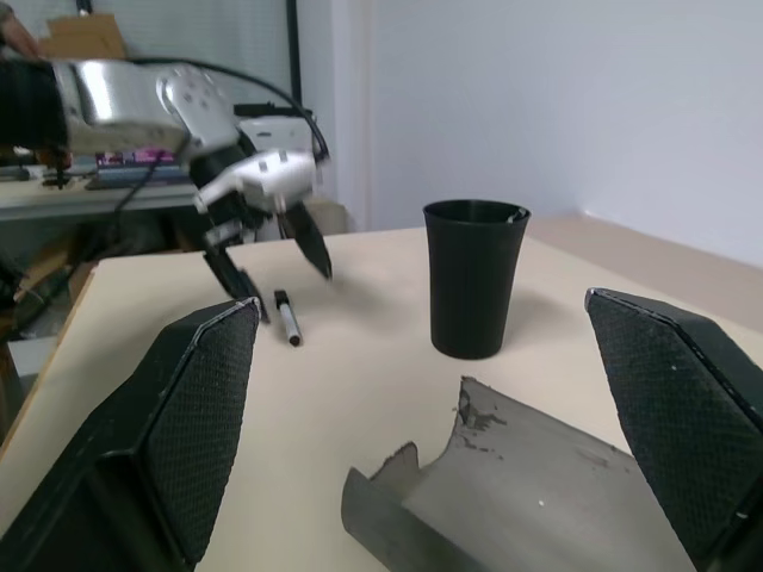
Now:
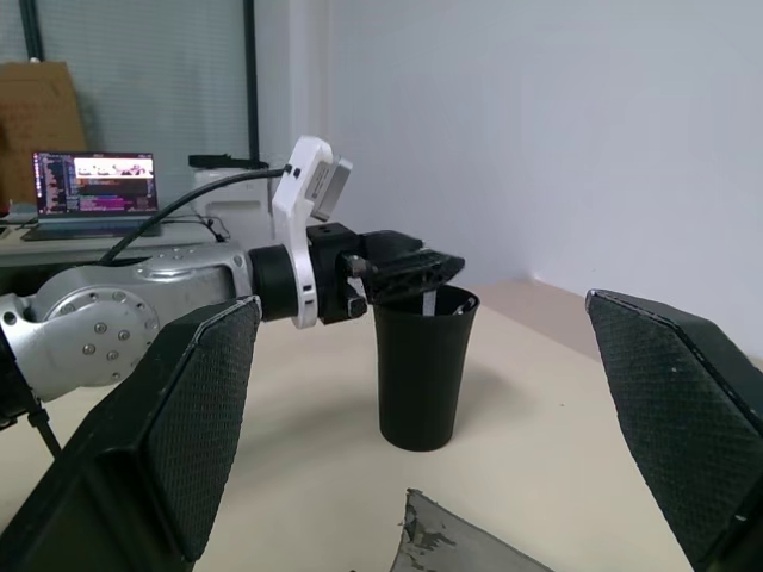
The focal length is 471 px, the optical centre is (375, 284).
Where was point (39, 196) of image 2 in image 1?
hidden
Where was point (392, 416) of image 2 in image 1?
[443, 323]
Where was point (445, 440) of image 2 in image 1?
[495, 349]
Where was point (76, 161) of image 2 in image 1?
hidden
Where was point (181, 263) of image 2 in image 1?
moved
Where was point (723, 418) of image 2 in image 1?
on the gripper
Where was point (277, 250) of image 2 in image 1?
moved
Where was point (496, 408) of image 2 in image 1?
[545, 324]
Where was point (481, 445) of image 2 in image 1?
[529, 354]
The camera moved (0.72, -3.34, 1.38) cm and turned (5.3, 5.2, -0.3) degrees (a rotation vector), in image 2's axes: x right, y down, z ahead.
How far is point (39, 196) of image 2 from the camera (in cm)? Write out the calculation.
Same point in image 1: hidden, so can't triangulate
Estimated depth ≈ 128.3 cm
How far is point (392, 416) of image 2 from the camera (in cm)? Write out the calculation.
Same point in image 1: (443, 323)
Lens distortion: small
Corrected for the turn = (443, 323) rotated by (-5.3, -5.2, 0.3) degrees = (400, 367)
Parallax in y = 367 - 416 = -49 px
Pixels from centre = 367 - 284 = 83 px
Depth = (focal length × move down - pixels from centre × move ahead) / parallax = (471 × (-3.34) - 83 × 1.38) / (-49) = (-1573.14 - 114.54) / (-49) = -1687.68 / (-49) = 34.4 cm
